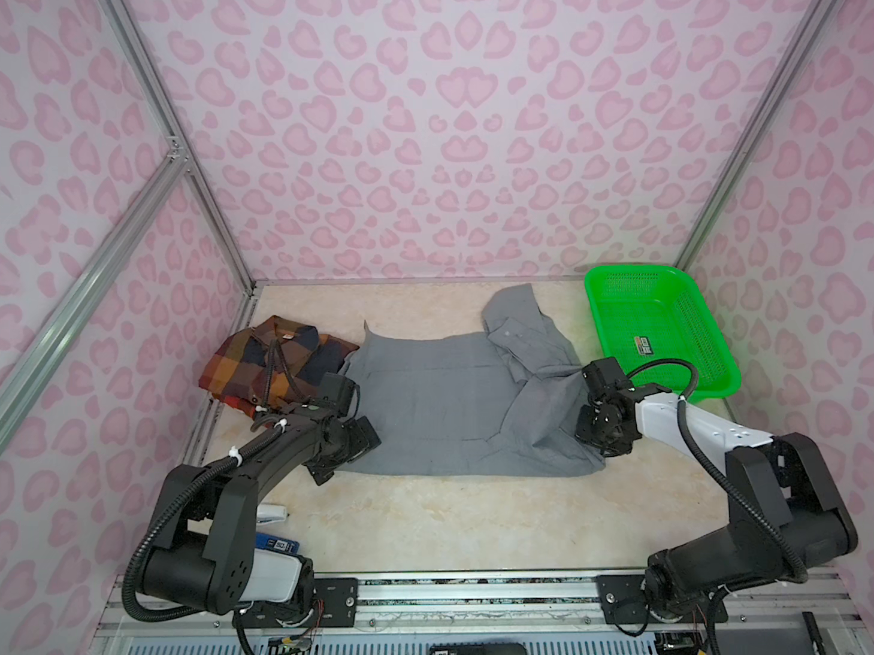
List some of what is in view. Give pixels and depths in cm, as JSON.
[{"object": "aluminium base rail", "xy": [545, 614], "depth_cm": 74.0}]
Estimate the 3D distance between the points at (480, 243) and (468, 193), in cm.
15.2
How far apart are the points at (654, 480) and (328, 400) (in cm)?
64.7
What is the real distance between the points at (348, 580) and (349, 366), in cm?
39.7
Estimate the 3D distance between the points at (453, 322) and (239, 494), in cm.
75.9
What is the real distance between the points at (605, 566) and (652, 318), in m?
0.622
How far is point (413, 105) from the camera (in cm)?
91.2
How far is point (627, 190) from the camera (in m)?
1.059
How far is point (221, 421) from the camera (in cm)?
98.2
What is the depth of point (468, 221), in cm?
112.0
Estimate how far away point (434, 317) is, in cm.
115.6
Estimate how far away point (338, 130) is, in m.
0.943
